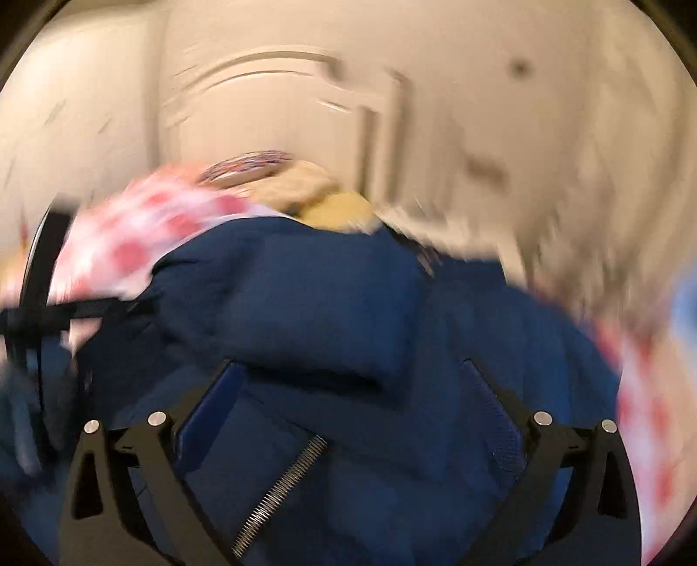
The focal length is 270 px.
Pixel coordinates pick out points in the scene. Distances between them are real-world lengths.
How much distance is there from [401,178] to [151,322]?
0.99 m

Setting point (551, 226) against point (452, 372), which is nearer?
point (452, 372)

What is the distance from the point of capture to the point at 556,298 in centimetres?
60.0

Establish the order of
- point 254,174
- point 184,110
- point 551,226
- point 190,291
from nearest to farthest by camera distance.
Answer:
point 190,291
point 551,226
point 254,174
point 184,110

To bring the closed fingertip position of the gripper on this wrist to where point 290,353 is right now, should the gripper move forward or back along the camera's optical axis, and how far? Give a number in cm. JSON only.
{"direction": "forward", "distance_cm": 5.0}

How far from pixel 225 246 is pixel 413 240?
256 millimetres

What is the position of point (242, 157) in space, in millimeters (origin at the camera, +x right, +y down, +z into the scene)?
(-436, -528, 934)

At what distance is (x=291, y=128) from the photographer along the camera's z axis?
3.361ft

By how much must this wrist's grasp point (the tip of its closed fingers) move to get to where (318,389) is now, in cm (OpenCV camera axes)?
(-2.4, 3.6, 5.3)

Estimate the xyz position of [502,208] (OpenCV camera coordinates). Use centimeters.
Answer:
(58.0, -30.2, 88.0)

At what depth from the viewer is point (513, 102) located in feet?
2.13

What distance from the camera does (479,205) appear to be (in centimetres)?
91.4

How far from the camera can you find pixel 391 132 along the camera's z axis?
866 millimetres

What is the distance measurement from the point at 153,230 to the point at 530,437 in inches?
19.39

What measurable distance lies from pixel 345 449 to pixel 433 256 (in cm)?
26.1

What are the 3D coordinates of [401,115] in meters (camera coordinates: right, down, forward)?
(0.194, -0.657, 0.858)

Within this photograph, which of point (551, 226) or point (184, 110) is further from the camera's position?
point (184, 110)

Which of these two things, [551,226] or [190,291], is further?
[551,226]

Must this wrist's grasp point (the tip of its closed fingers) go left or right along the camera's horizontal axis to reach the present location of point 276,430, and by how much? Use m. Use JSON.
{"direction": "left", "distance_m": 0.050}

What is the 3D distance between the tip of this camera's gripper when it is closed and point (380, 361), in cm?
5.5

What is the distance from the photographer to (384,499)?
4.75 inches

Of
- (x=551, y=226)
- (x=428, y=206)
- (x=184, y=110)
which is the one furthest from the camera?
(x=184, y=110)

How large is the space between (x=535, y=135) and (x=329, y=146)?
2.692 feet

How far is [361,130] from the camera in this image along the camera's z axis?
91.3 cm

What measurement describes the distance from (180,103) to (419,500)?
6.699 ft

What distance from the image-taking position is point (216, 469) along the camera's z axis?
0.12 metres

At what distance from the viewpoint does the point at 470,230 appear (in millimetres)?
862
